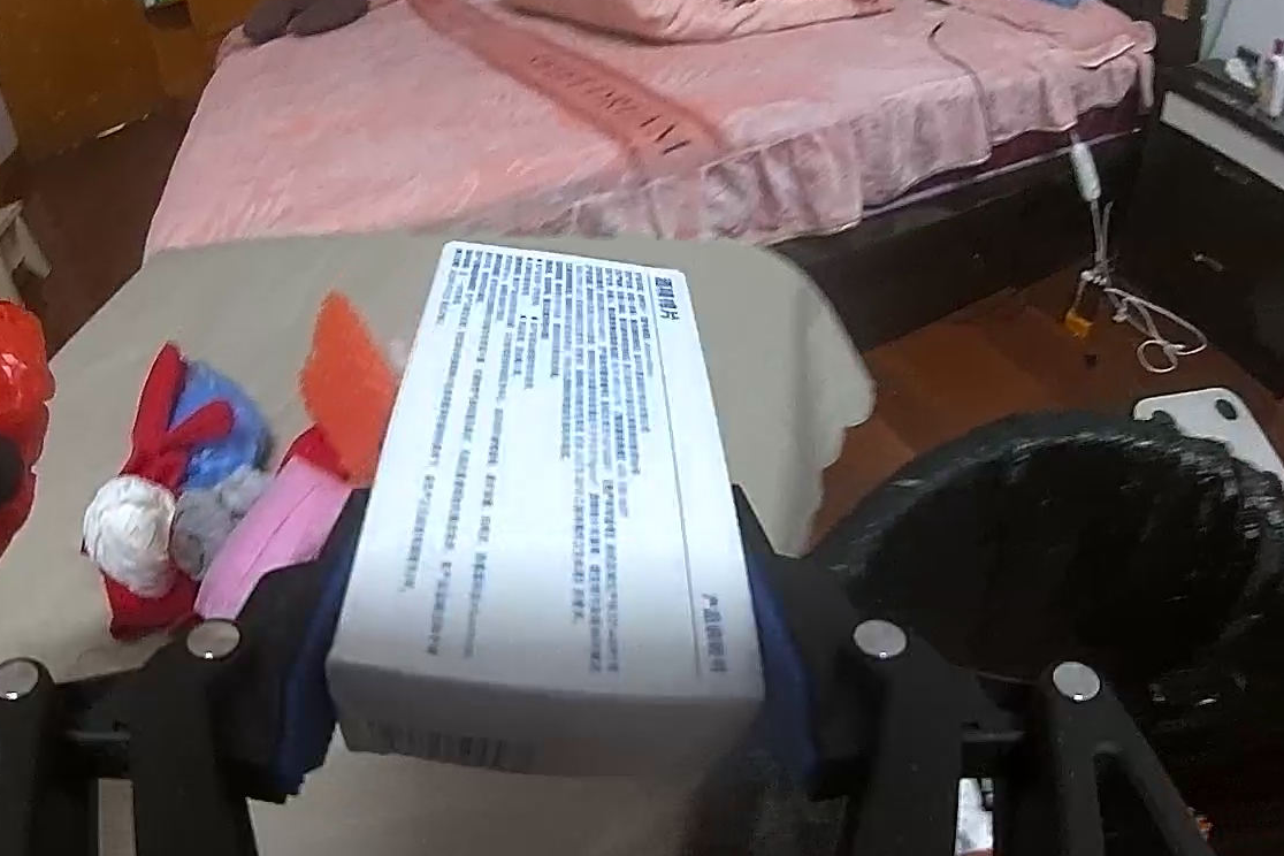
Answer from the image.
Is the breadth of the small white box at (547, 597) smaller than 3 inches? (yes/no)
Yes
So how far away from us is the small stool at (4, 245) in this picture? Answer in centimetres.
166.7
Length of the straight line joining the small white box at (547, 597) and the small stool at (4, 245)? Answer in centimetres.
230.7
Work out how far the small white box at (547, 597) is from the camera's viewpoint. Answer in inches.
3.4
